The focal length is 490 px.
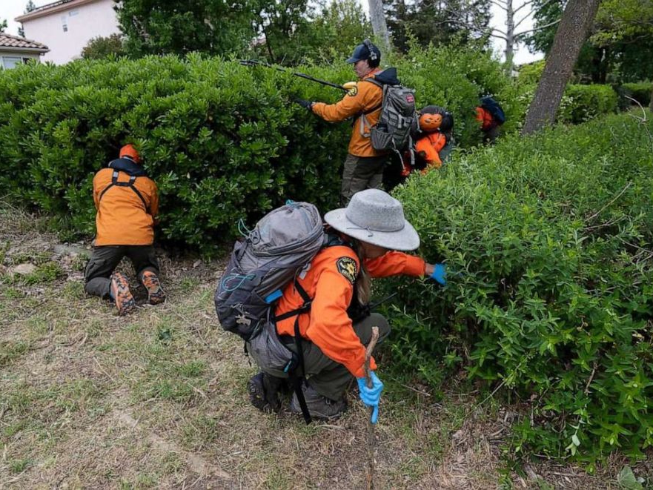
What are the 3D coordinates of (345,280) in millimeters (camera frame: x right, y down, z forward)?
(88, 164, 2279)

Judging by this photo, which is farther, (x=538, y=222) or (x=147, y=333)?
(x=147, y=333)

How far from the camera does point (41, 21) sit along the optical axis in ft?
121

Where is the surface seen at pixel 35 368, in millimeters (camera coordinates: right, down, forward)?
(-1961, 833, 3290)

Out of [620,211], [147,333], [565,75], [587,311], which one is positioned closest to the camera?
[587,311]

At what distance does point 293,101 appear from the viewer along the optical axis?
4.82m

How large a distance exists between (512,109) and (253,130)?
17.4 feet

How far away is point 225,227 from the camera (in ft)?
15.8

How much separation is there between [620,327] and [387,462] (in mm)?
1311

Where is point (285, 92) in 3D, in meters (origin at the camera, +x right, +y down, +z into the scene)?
(-0.40, -1.48, 4.80)

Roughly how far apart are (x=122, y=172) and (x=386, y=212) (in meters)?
2.76

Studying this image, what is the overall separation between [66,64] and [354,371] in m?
4.85

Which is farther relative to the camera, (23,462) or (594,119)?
(594,119)

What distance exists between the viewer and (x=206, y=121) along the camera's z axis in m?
4.36

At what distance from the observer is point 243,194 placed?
4631 mm

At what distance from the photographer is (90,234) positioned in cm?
509

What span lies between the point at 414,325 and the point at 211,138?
2558mm

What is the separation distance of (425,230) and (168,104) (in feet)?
8.72

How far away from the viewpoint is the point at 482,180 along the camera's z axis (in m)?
3.11

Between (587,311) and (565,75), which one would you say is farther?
(565,75)

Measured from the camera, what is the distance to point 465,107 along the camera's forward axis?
22.0ft

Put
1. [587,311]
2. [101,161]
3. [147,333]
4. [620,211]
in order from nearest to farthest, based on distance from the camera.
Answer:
1. [587,311]
2. [620,211]
3. [147,333]
4. [101,161]

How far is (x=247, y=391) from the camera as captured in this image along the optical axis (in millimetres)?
3104
